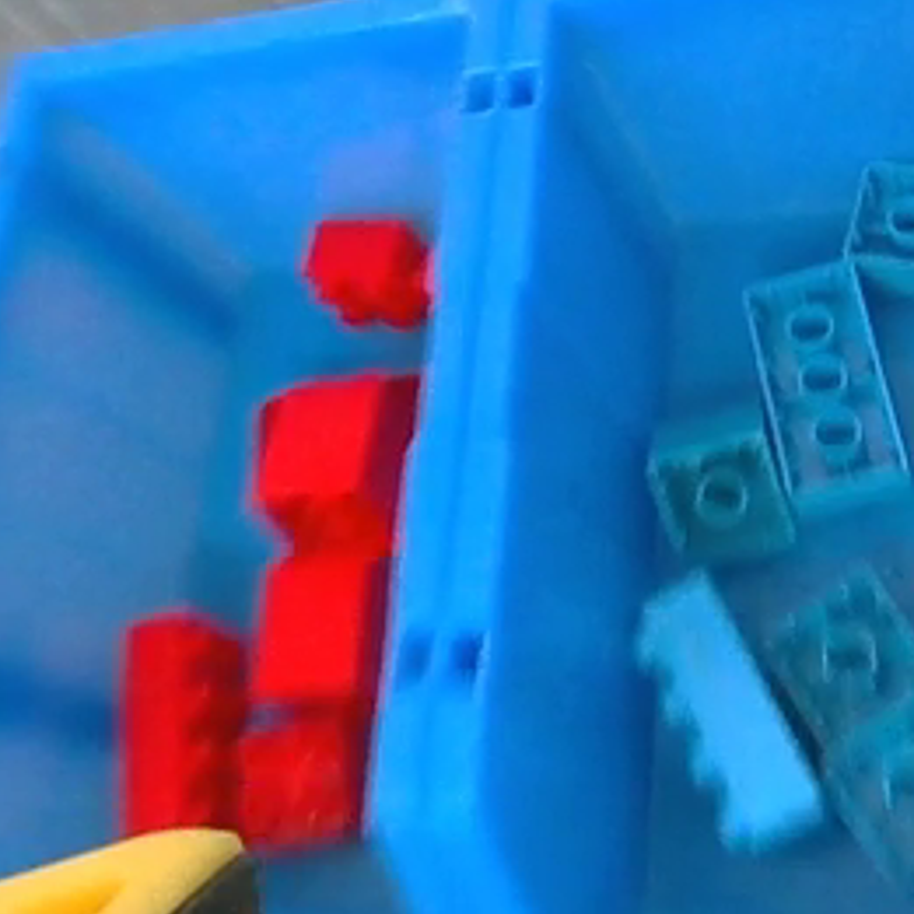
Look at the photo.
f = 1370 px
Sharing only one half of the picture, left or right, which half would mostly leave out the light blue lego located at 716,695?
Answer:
left
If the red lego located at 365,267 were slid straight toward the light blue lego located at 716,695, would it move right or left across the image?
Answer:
right
